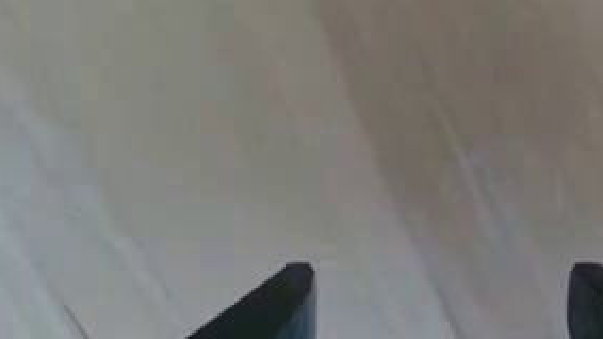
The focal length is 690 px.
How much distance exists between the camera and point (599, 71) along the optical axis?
0.103 m

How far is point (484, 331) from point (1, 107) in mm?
94

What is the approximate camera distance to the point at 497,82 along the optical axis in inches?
4.20

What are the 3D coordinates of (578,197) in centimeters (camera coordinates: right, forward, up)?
(4.6, 11.1, -0.5)

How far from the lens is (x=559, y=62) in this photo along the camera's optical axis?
0.340 ft

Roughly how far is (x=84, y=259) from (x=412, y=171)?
64 mm

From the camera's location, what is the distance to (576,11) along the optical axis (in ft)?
0.330

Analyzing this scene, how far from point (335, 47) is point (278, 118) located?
0.015m

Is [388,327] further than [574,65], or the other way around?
[388,327]

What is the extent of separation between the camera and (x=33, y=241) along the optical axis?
0.134 m

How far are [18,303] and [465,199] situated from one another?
8.9 cm

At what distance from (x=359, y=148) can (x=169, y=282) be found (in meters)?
0.045

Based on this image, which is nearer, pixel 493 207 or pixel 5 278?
pixel 493 207

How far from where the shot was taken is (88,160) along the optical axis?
126 millimetres

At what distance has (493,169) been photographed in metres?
0.112

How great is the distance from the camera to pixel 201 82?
4.58 inches

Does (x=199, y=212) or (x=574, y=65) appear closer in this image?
(x=574, y=65)

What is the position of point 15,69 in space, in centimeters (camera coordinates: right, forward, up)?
(-4.8, 12.2, 1.7)

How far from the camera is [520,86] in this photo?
10.6cm

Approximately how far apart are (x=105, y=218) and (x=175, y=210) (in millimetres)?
14

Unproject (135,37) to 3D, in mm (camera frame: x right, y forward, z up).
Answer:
(-27, 116, 22)
